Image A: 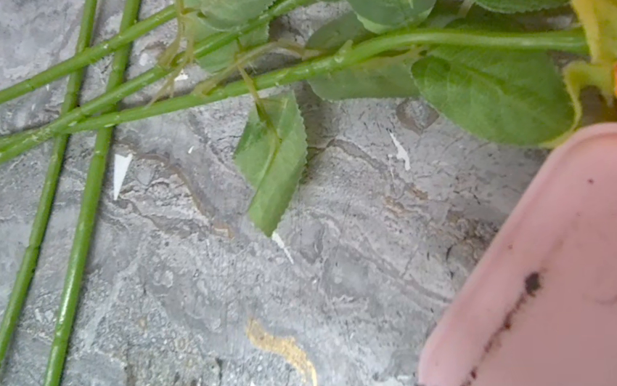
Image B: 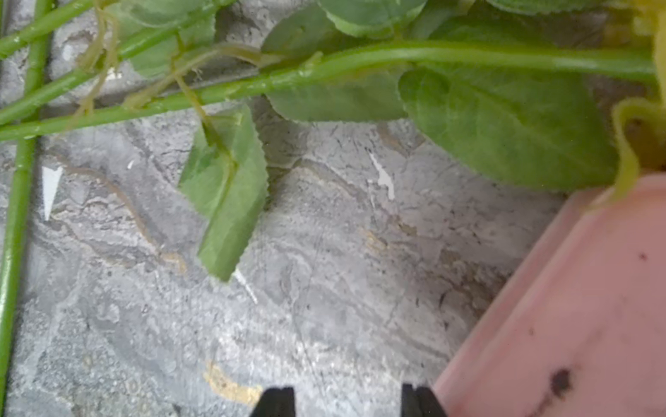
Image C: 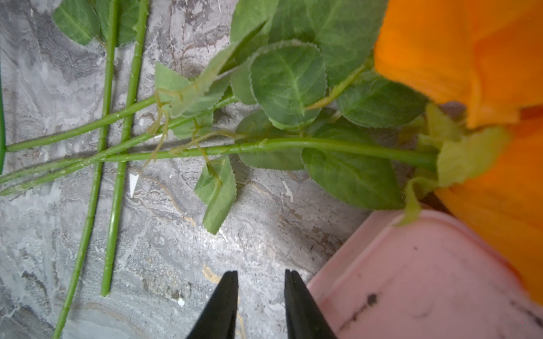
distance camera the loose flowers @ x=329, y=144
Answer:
approximately 8.9 cm
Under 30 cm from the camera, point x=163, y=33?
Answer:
yes
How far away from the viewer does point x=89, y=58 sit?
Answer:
approximately 16.2 cm
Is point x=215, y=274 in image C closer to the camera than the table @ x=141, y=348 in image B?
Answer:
yes
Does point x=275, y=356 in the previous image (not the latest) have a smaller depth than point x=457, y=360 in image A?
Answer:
no
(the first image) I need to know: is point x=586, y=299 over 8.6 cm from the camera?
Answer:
yes
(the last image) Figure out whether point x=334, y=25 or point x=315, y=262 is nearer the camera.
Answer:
point x=334, y=25
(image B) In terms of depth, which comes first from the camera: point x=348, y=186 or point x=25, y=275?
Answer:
point x=348, y=186
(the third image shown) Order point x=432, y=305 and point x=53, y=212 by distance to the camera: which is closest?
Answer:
point x=432, y=305
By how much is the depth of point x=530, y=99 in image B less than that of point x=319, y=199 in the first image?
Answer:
8.0 cm
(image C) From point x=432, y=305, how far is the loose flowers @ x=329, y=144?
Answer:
approximately 7.2 cm
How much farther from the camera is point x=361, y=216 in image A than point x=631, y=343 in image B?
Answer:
8.2 cm
